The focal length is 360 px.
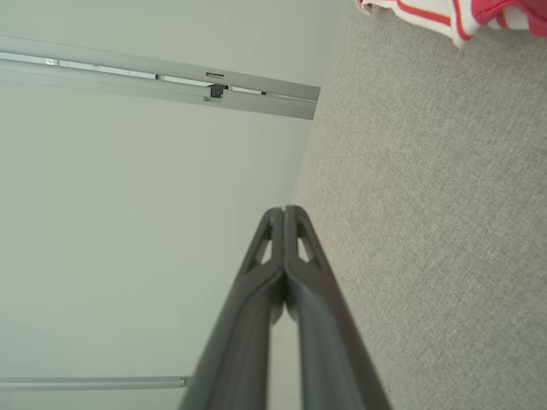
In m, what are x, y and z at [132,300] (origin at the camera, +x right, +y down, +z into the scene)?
(-0.373, 0.251, 0.940)

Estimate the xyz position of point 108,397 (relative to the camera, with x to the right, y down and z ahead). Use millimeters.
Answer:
(-530, 618, 1144)

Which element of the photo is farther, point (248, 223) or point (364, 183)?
point (248, 223)

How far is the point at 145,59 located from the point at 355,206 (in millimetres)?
534

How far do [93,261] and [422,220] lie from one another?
2.774ft

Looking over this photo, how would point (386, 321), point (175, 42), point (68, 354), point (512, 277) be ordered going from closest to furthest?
1. point (512, 277)
2. point (386, 321)
3. point (175, 42)
4. point (68, 354)

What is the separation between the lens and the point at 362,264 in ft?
0.89

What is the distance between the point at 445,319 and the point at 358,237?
0.335 ft

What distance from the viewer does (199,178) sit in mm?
777

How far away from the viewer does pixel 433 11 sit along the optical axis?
15.9 centimetres

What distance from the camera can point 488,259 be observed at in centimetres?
16.1

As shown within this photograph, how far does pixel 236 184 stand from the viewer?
2.610 ft

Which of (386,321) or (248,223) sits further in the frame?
(248,223)

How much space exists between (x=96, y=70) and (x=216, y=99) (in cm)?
22.4

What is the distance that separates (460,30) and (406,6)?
0.05 meters

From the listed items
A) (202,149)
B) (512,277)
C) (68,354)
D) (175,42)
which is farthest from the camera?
(68,354)

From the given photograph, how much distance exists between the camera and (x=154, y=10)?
0.59 metres

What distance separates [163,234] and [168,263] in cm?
8.9

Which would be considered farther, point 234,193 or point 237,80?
point 234,193

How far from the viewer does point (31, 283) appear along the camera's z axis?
87.2cm

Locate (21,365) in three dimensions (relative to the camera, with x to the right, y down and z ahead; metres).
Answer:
(-0.731, 0.468, 1.021)

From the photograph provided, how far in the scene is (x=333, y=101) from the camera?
361 millimetres

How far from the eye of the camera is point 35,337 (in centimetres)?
97.1
